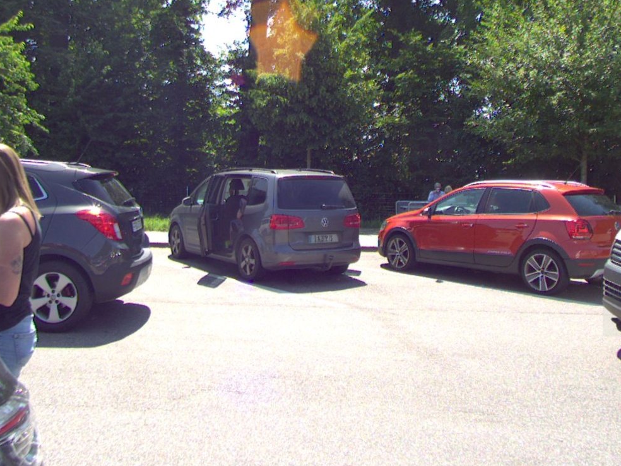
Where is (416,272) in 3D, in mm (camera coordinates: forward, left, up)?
(10278, -1644, -587)

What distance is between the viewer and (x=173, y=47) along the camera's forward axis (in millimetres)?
25313

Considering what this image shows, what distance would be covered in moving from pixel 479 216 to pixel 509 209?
17.1 inches

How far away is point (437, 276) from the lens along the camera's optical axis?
9.90m

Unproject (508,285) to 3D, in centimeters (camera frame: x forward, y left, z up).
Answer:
(931, -275, -69)

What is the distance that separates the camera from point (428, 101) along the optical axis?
25537 millimetres

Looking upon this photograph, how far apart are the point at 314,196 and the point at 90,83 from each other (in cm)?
1854

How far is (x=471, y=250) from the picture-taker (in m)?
9.58

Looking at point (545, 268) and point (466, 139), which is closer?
point (545, 268)

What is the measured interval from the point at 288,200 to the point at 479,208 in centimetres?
279

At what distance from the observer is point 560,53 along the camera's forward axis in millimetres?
16506

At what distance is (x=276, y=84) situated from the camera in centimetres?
1836

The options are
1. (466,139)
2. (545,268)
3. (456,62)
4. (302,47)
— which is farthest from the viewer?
(456,62)

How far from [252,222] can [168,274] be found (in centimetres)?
150

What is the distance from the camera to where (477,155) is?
24.2m

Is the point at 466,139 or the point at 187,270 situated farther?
the point at 466,139

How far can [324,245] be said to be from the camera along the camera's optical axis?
901cm

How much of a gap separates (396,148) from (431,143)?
1395 millimetres

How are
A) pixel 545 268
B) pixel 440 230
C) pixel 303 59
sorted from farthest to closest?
pixel 303 59 → pixel 440 230 → pixel 545 268

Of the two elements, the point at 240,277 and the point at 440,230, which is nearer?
the point at 240,277

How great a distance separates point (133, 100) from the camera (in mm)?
25820

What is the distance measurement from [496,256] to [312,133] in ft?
33.6

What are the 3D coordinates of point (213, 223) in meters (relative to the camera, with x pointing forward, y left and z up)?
(9.45, 1.48, 0.14)
